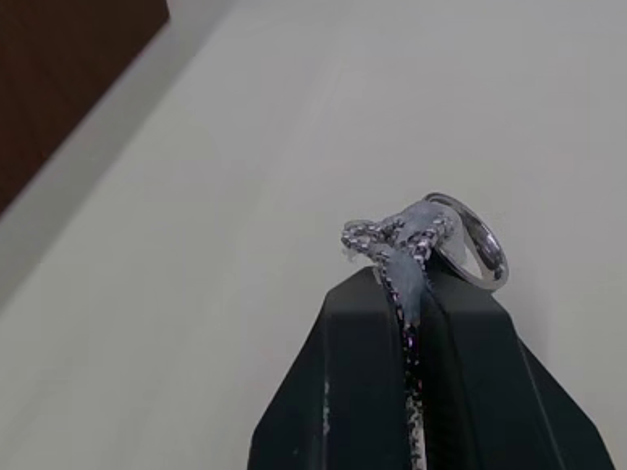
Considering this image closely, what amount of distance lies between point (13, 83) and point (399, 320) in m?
0.150

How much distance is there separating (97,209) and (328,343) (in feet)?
0.457

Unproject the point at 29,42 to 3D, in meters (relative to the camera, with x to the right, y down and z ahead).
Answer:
(-0.083, -0.056, 0.187)

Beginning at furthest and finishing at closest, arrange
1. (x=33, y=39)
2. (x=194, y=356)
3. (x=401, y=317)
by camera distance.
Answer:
(x=33, y=39) → (x=194, y=356) → (x=401, y=317)

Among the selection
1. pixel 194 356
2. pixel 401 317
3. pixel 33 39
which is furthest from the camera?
pixel 33 39

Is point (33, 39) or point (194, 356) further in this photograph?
point (33, 39)

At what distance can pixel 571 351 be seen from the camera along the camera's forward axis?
132mm

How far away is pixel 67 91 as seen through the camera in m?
0.204

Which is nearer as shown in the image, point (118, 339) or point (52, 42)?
point (118, 339)

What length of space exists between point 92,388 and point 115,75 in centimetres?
12.5

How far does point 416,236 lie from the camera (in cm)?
9.5

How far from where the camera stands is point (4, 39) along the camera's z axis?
17.8 centimetres

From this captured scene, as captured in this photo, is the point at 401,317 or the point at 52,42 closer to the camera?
the point at 401,317

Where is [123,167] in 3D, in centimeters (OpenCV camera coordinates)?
(-6.1, -2.1, 20.5)

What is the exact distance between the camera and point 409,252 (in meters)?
0.092

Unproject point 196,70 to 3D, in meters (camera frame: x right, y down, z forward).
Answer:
(-0.044, -0.062, 0.241)

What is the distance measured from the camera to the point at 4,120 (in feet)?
0.595

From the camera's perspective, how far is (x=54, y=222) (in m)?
0.190

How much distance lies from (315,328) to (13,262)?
0.134 metres

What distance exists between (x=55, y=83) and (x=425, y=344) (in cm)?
16.5

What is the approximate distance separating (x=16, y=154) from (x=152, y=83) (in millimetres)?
65

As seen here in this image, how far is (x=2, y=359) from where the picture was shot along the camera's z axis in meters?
0.155

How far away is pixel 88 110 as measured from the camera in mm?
217
